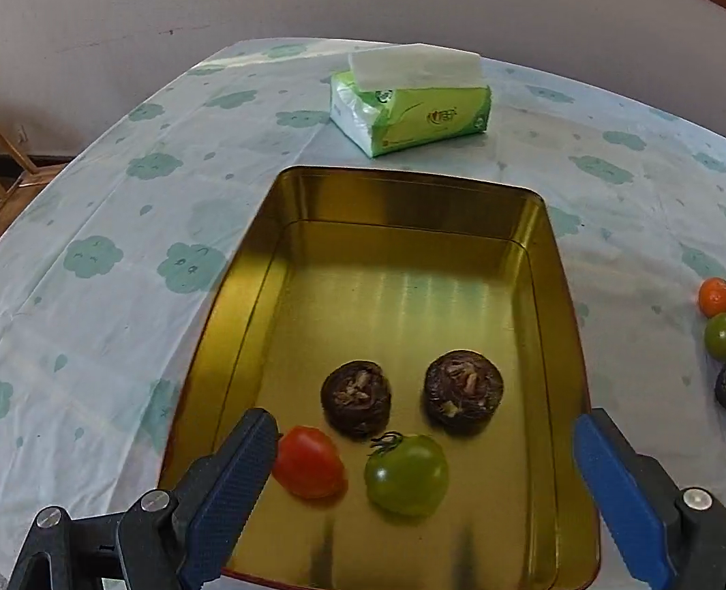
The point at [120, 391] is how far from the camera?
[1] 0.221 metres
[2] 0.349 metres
1
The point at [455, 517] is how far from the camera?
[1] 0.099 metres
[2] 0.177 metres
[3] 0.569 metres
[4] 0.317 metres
2
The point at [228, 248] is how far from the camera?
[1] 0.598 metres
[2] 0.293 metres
2
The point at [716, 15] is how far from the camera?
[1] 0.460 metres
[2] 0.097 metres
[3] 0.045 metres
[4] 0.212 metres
1
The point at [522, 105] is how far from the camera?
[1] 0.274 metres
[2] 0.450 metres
2
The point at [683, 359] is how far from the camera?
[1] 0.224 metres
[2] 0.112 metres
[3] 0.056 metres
1
